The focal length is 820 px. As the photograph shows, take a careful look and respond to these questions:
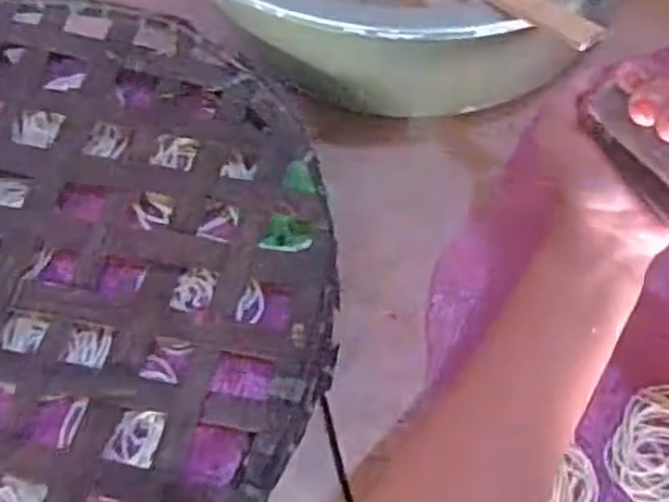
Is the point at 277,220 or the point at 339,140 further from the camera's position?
the point at 339,140

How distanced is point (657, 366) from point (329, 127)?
274 millimetres

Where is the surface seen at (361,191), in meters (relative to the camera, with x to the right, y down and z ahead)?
(0.020, -0.042, 0.582)

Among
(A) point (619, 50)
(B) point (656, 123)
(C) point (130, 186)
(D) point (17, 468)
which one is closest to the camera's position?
(B) point (656, 123)

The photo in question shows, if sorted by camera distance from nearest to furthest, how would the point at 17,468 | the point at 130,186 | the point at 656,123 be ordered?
the point at 656,123, the point at 17,468, the point at 130,186

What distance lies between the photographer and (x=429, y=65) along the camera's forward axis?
55.7 centimetres

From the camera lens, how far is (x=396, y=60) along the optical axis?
0.551 m

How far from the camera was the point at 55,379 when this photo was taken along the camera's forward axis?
0.503 meters

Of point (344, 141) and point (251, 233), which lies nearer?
point (251, 233)

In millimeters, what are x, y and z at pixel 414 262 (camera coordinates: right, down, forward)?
(57, 8, 580)

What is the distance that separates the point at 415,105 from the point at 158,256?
7.89 inches

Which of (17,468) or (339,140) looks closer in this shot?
(17,468)

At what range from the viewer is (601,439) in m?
0.497

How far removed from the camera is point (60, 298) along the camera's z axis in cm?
52.6

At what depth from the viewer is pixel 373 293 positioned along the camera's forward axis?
0.567m

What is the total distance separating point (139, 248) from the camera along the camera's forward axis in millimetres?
535

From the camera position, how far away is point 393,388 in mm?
541

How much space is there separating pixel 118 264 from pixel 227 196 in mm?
78

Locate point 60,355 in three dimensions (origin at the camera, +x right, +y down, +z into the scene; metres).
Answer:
(-0.156, 0.059, 0.510)

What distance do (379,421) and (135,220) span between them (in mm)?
200

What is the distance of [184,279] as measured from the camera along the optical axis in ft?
1.714

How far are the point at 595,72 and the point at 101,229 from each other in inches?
12.52

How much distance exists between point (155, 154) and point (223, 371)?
0.152m
